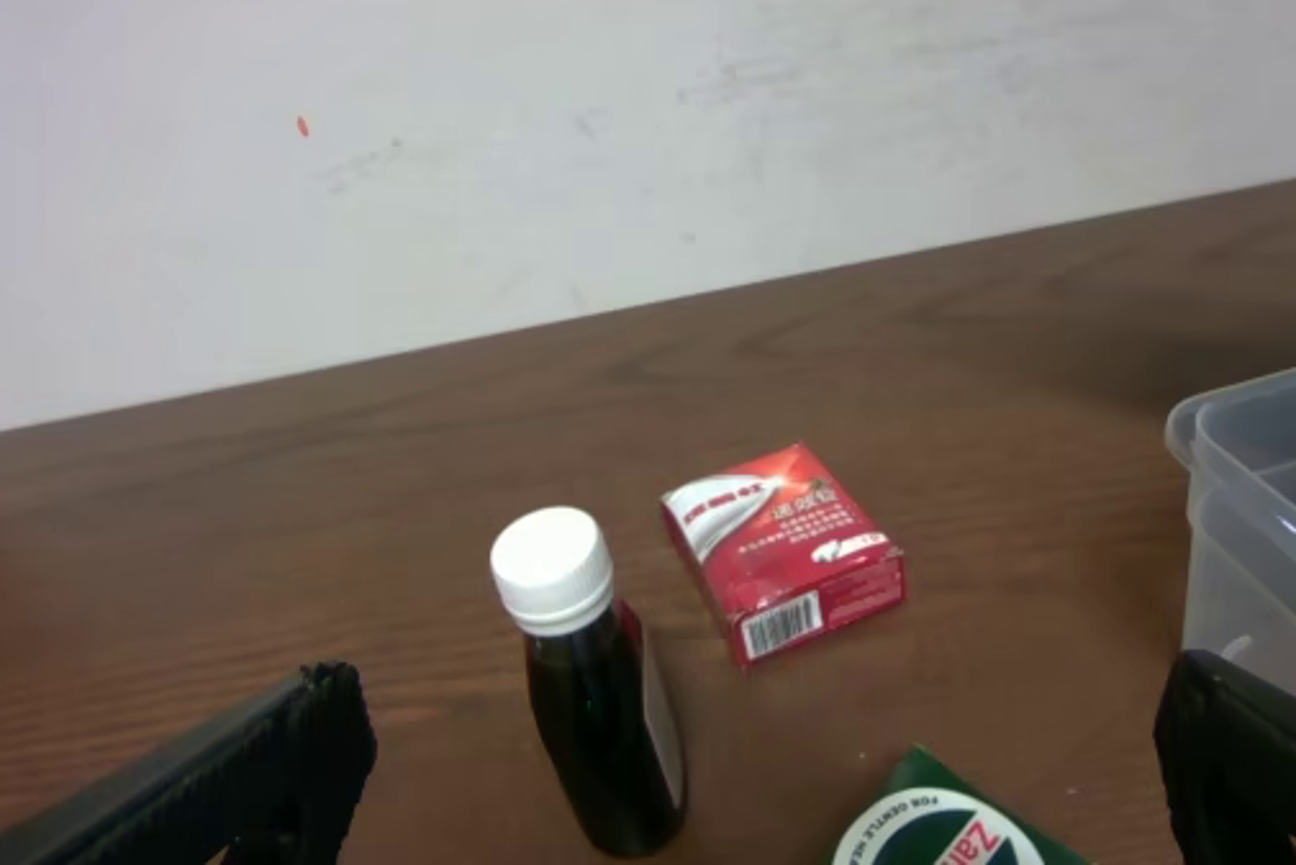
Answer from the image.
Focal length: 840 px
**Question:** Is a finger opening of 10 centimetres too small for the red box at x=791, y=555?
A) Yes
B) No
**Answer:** B

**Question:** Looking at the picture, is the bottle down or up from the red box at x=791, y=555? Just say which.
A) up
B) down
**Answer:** B

